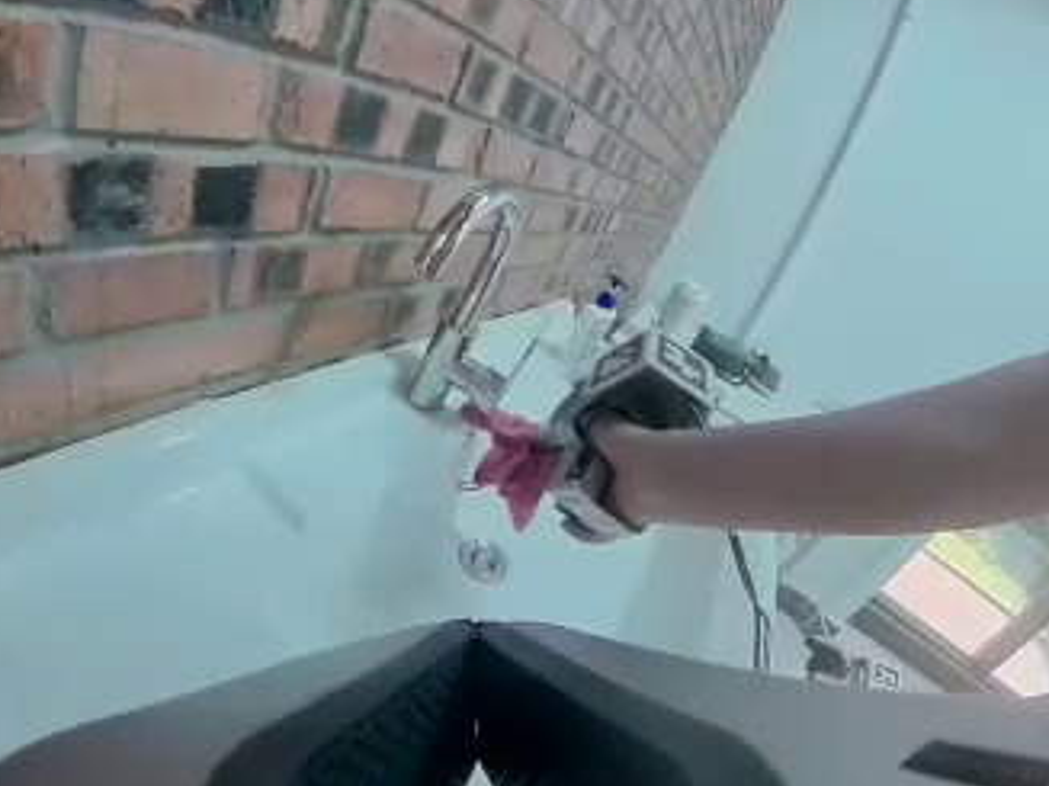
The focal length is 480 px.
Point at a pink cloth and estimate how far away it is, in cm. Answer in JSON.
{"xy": [521, 463], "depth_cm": 49.0}
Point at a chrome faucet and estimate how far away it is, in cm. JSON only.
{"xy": [447, 364], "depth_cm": 52.0}
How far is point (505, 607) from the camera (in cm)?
42.4
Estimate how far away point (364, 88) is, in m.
0.31
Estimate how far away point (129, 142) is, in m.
0.21
